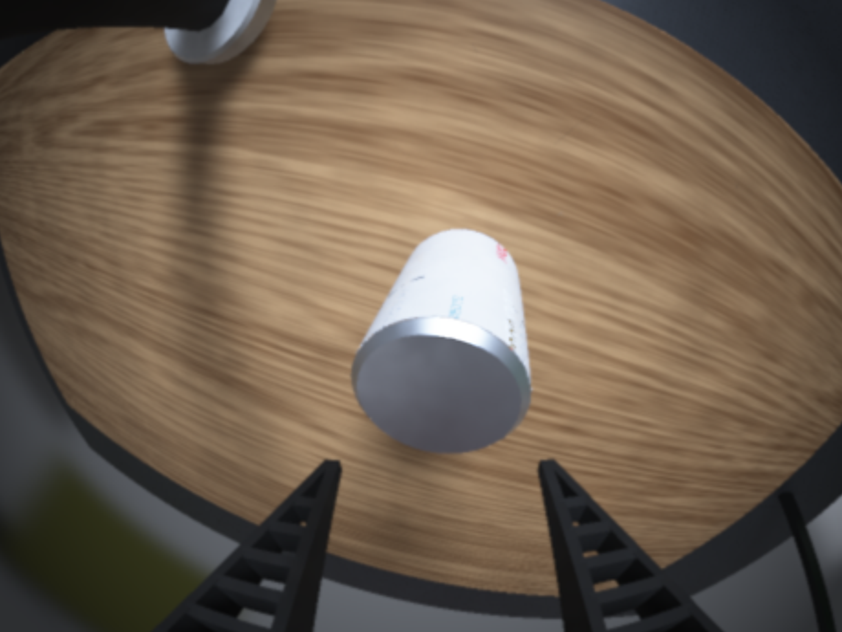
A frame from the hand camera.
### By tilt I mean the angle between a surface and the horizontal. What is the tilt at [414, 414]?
0 degrees

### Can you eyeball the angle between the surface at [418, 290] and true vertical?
0 degrees

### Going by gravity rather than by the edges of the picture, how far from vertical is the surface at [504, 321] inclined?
0 degrees

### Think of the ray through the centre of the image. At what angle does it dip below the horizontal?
57 degrees

